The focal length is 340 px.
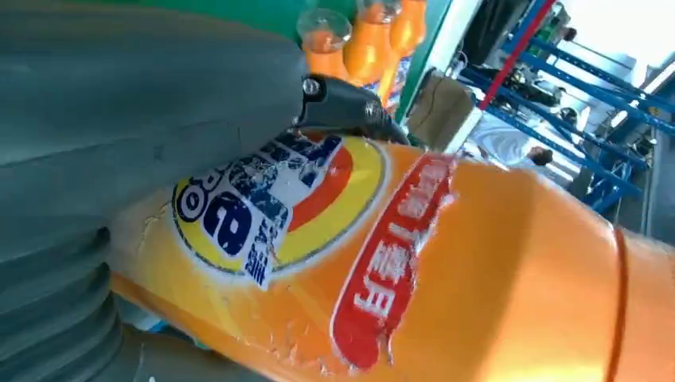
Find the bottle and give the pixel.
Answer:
[415,271]

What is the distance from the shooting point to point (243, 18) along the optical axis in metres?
0.323
